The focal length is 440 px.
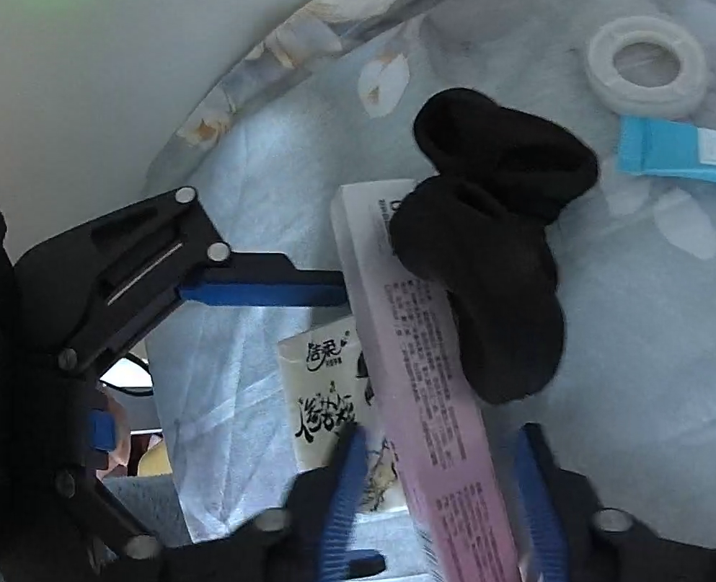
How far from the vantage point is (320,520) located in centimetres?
8.0

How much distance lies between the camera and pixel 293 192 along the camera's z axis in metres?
0.173

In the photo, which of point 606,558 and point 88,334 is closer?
point 606,558

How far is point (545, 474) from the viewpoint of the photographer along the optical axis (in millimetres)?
86

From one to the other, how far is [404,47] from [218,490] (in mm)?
202

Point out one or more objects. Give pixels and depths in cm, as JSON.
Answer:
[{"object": "crumpled black sock", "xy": [496, 266], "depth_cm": 9.4}, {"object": "pink-white carton", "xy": [431, 410], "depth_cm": 11.0}]

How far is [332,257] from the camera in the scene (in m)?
0.157

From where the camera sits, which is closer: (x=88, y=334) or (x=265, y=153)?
(x=88, y=334)

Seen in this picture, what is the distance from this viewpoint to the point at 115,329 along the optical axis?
0.391 feet

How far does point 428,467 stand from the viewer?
0.348 feet

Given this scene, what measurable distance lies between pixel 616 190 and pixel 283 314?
0.124 metres

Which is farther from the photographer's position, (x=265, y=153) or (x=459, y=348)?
(x=265, y=153)

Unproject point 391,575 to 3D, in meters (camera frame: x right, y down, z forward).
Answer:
(0.008, 0.094, 0.126)

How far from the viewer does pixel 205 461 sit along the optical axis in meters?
0.188

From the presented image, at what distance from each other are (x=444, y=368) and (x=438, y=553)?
5.1 cm

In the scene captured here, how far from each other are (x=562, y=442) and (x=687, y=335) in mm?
44

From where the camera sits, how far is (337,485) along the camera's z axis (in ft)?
0.298

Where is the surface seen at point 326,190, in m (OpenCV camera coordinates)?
(-0.012, -0.037, 0.163)
